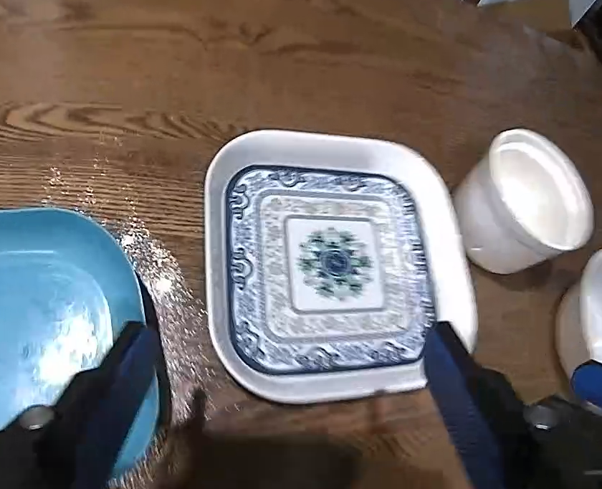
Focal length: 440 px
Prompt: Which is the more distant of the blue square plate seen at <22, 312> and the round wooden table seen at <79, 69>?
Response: The round wooden table

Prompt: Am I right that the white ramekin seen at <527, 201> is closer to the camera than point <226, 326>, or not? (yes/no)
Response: No

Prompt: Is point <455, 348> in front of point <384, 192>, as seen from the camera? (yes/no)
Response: Yes

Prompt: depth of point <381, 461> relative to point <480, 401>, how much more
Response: 11.9 cm

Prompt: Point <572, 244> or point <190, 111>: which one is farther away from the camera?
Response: Point <190, 111>

